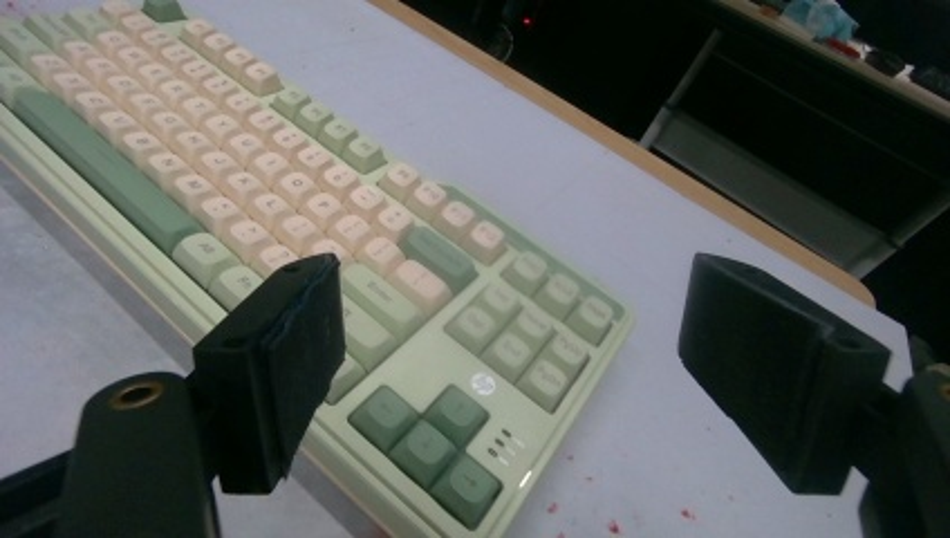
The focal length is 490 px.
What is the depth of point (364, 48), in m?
0.442
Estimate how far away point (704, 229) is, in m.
0.403
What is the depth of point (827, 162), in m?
1.393
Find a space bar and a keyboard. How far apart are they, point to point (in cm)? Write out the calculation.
Space bar: pixel (113, 175), depth: about 20.7 cm
Keyboard: pixel (202, 169), depth: about 22.9 cm
Gap across the image: about 2.8 cm
Depth gap = 22.9 - 20.7 = 2.2 cm
Distance = sqrt(gap across the image^2 + depth gap^2) = sqrt(2.8^2 + 2.2^2) = 3.6 cm
